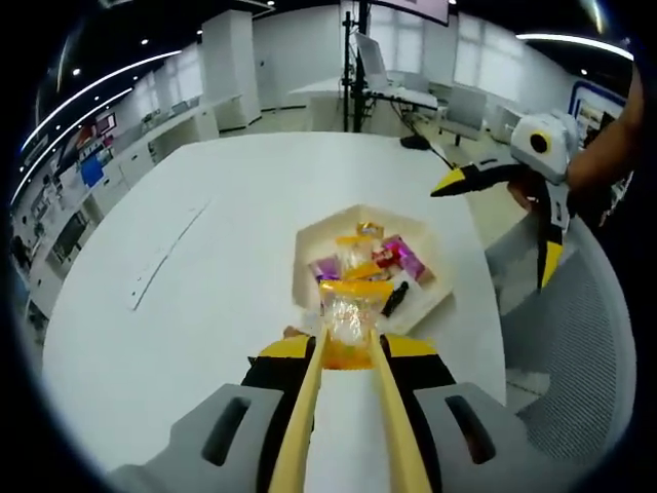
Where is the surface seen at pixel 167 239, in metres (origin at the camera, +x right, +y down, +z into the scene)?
(-0.375, -0.008, 0.349)

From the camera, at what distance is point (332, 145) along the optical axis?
0.612 m

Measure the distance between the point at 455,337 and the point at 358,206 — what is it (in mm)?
243

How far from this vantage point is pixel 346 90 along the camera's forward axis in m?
1.375

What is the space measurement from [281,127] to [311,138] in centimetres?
296.6

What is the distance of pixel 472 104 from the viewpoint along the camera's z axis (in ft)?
6.062

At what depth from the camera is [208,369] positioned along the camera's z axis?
0.196 metres

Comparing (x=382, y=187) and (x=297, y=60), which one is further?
(x=297, y=60)

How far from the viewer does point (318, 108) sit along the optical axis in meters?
1.879

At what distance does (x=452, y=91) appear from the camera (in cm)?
188.6

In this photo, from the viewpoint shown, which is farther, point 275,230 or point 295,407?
point 275,230

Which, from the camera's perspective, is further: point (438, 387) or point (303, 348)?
point (303, 348)

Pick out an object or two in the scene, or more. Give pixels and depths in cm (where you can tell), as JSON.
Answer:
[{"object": "cream hexagonal tray", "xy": [431, 293], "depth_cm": 25.9}, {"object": "grey mesh chair", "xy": [565, 339]}, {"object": "clear-and-yellow snack packet", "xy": [349, 308]}]

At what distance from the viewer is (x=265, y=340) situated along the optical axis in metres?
0.231

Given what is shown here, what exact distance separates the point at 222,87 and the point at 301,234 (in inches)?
166.18

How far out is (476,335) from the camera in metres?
0.225

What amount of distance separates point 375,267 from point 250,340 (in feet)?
0.605

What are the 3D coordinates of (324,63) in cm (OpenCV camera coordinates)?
(-37.2, -347.5, 310.6)
